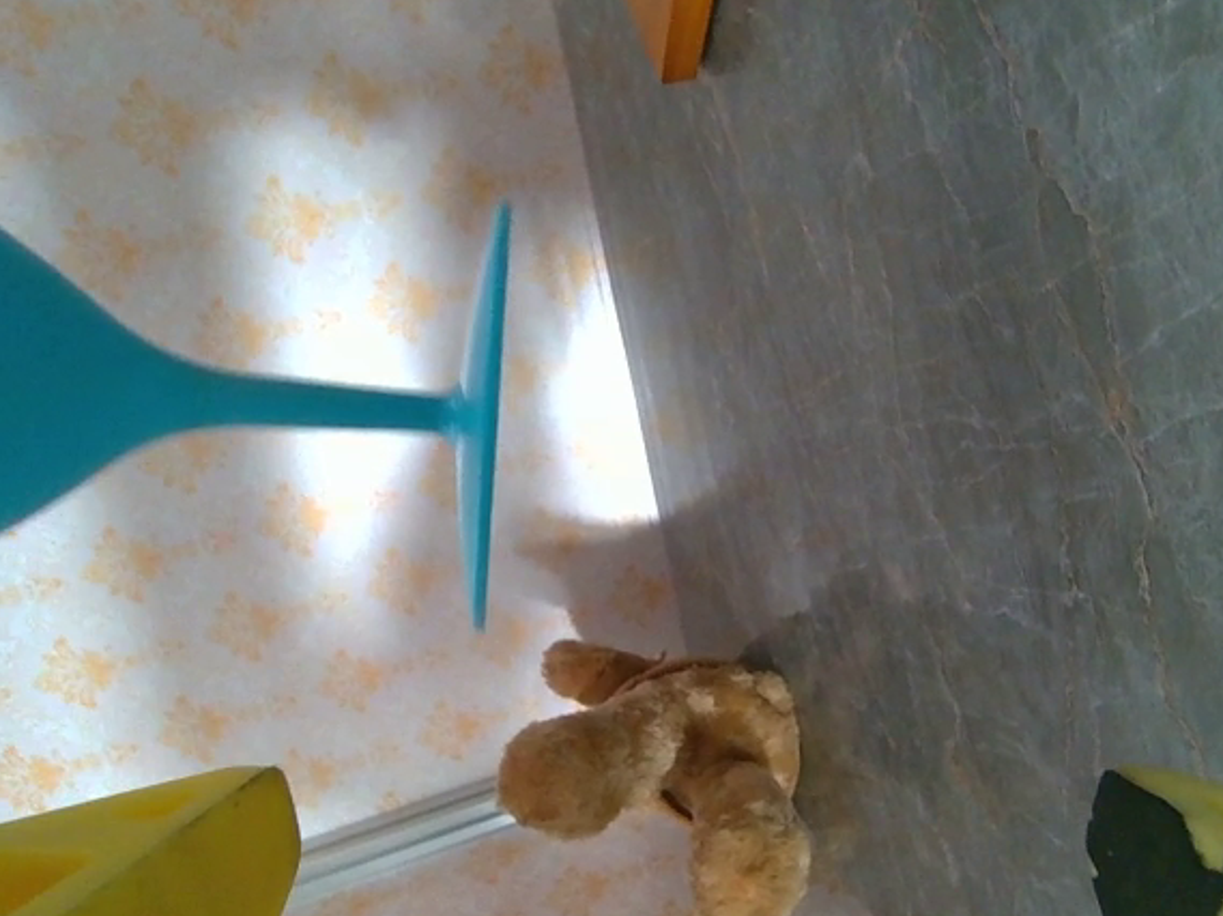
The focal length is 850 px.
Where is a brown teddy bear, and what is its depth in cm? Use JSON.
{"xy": [691, 738], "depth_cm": 48.0}
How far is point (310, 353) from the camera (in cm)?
62.7
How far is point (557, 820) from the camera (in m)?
0.417
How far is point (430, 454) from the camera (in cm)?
67.0
